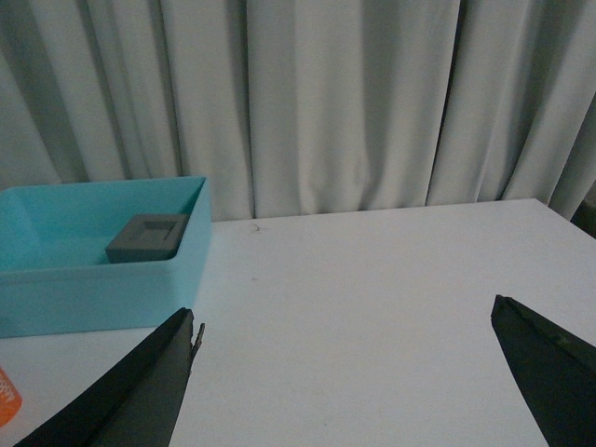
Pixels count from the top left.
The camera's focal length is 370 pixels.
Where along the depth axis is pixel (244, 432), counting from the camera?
0.347 metres

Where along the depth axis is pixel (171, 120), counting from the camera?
0.576 metres

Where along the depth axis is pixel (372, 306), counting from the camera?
0.488 metres

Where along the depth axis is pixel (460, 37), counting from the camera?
0.547 metres

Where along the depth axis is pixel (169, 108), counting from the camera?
0.565 metres

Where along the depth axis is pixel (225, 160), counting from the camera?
0.623 metres

